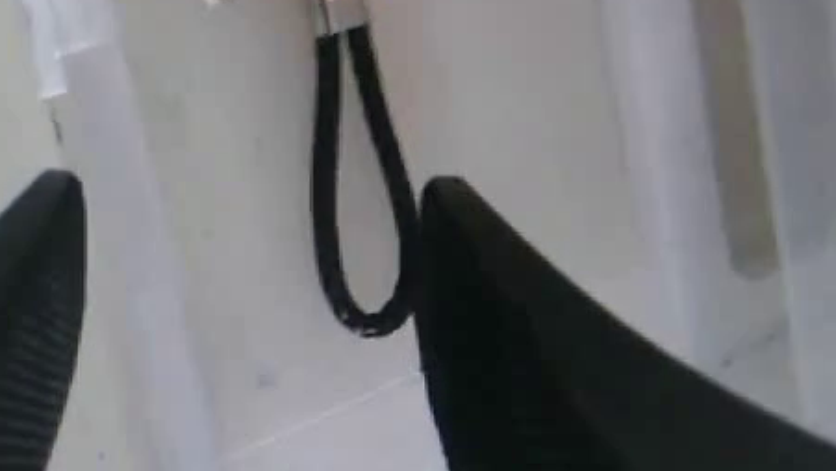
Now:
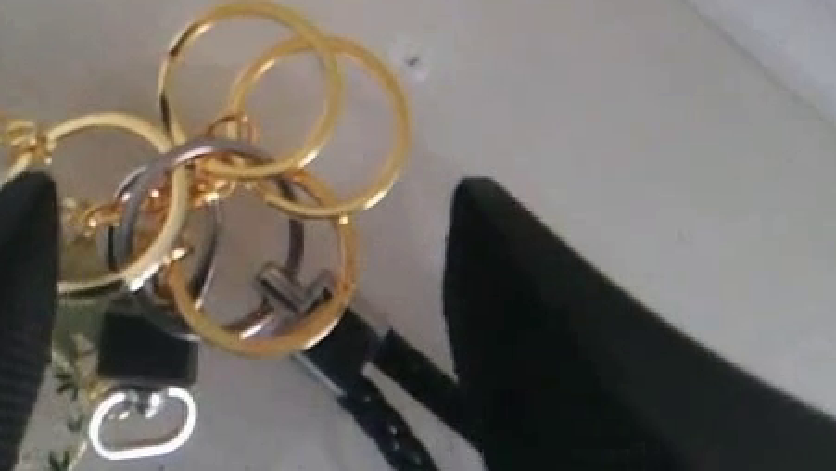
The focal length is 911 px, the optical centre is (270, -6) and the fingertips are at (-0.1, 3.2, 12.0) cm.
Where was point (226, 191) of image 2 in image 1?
out of view
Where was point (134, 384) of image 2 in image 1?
out of view
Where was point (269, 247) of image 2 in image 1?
out of view
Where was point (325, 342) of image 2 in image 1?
[334, 0]
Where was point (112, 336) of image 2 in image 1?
out of view
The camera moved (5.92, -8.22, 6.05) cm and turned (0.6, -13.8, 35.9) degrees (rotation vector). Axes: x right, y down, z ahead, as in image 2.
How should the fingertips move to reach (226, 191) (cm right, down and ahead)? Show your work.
Match in image 1: out of view, so can't triangulate
Depth by eye ≈ 13.9 cm
Right of the camera = (x - centre x) * depth / focal length = (226 - 270) * 13.9 / 911 = -0.7 cm
Down from the camera = (y - centre y) * depth / focal length = (191 - (-6)) * 13.9 / 911 = 3.0 cm
Offset = (right, down, depth) - fingertips = (-0.7, 3.0, 13.9) - (-0.1, 3.2, 12.0) = (-0.6, -0.2, 1.9) cm
Would closing now pinch that exact spot? no
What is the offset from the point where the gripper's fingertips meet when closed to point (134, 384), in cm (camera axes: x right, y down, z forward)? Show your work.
Match in image 1: out of view, so can't triangulate
Depth by eye ≈ 13.4 cm
Right of the camera = (x - centre x) * depth / focal length = (134 - 270) * 13.4 / 911 = -2.0 cm
Down from the camera = (y - centre y) * depth / focal length = (384 - (-6)) * 13.4 / 911 = 5.7 cm
Offset = (right, down, depth) - fingertips = (-2.0, 5.7, 13.4) - (-0.1, 3.2, 12.0) = (-1.9, 2.5, 1.4) cm
Would closing now pinch that exact spot? no
